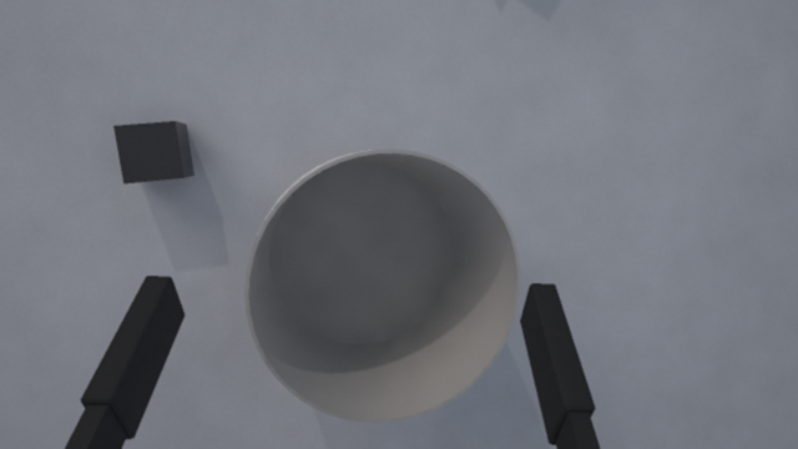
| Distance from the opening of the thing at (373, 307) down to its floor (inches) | 2.1 |
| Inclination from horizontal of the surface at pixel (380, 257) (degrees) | 0 |
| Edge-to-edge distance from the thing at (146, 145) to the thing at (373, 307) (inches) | 1.2 |
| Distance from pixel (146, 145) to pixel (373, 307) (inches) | 4.0 |
